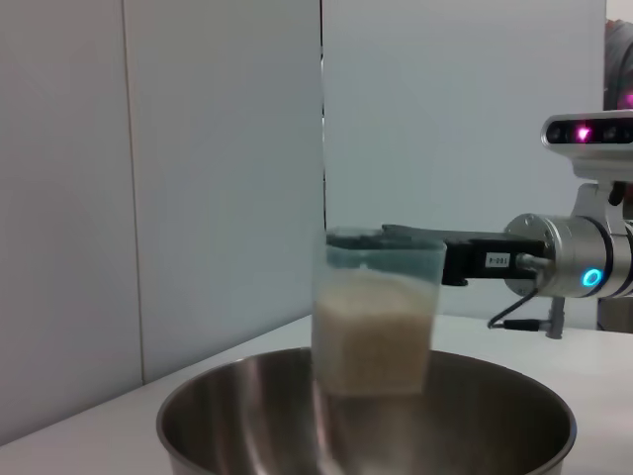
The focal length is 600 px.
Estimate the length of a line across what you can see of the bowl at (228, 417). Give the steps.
True size ≈ 20.7 cm
Edges: (159, 411), (571, 411)
Size in pixels = 571 - 159 = 412 px
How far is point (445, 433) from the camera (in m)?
0.377
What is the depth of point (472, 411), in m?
0.370
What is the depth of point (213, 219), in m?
0.733
